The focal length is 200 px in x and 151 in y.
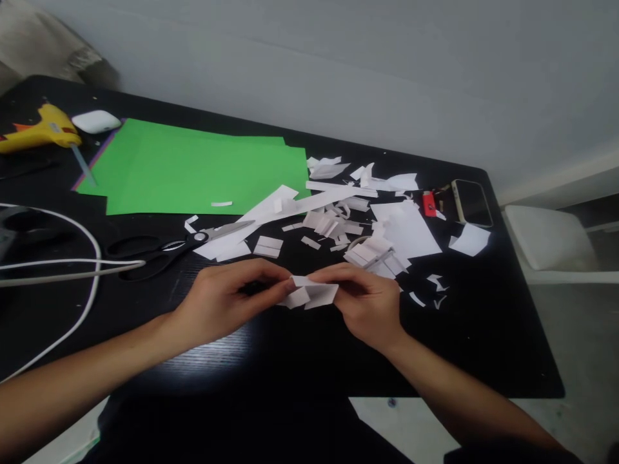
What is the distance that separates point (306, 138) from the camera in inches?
16.88

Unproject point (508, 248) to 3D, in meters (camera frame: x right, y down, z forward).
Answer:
(0.401, 0.045, 0.425)

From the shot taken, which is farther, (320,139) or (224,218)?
(320,139)

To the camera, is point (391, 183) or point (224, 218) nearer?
point (224, 218)

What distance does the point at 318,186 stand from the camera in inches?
15.33

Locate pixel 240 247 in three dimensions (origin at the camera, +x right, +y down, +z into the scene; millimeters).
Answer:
(-101, 31, 298)

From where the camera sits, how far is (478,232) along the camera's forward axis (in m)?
0.402

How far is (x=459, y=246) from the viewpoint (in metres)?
0.401

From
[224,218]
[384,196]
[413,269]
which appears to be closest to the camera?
[224,218]

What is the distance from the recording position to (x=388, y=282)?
223 millimetres

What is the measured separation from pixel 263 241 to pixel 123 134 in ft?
1.166

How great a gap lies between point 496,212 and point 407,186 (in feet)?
0.753

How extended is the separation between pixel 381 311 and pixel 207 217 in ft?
0.958

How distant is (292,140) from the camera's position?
0.424 meters

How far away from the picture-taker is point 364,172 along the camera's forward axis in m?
0.405

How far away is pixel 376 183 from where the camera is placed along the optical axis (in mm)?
418

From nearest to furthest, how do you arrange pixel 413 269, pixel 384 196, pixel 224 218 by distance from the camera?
1. pixel 224 218
2. pixel 413 269
3. pixel 384 196

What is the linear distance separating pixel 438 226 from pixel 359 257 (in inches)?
8.81

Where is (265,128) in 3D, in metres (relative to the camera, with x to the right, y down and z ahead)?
(-0.093, -0.283, 0.418)

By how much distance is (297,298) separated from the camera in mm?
202

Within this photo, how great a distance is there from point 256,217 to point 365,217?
200 mm

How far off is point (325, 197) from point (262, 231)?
0.141 m
